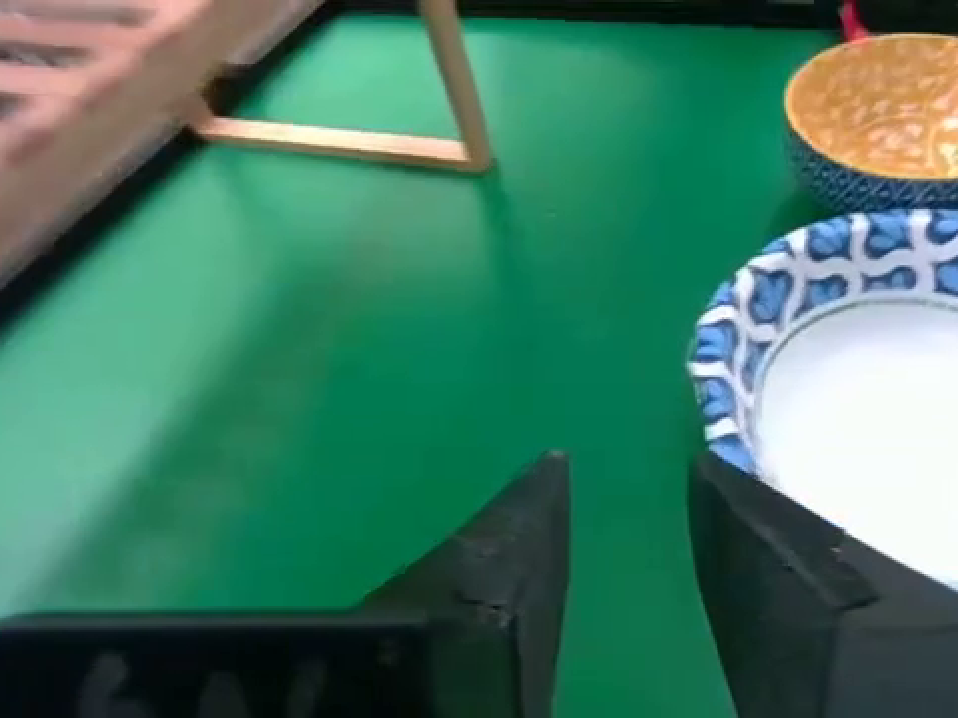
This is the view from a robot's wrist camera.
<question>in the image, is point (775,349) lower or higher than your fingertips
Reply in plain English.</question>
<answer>In the image, point (775,349) appears higher than the fingertips.</answer>
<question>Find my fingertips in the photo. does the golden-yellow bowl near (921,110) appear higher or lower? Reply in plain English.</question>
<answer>The golden-yellow bowl near (921,110) is higher in the photo.</answer>
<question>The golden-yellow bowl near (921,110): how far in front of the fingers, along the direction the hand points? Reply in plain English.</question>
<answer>The forward offset of the golden-yellow bowl near (921,110) from the gripper's fingertips along the approach axis is 28.2cm.</answer>
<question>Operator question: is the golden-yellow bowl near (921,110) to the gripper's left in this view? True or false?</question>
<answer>False.</answer>
